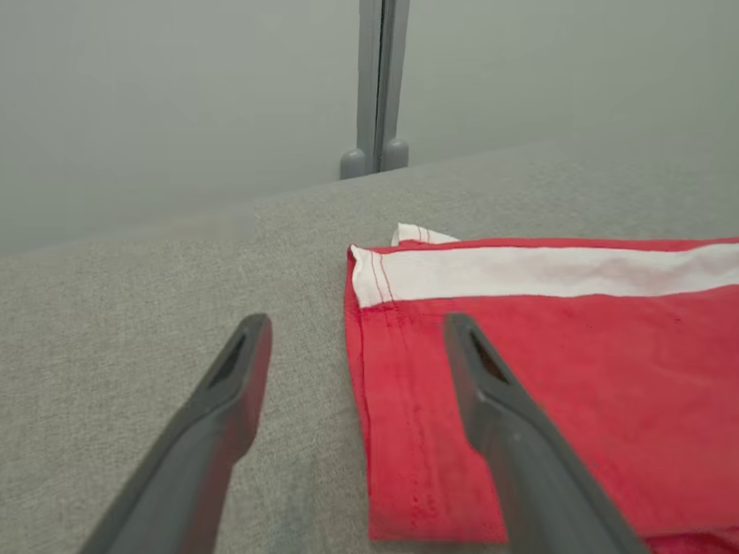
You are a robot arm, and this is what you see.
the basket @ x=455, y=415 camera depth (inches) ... Not found
